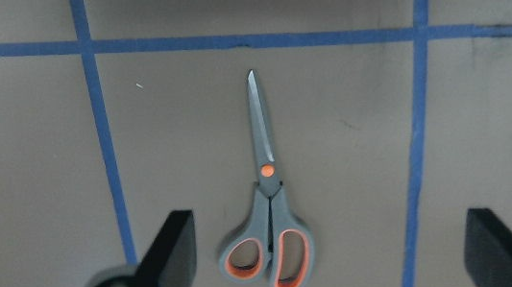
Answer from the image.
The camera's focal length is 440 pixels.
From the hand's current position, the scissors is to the left.
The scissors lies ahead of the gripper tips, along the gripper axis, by 0.191 m.
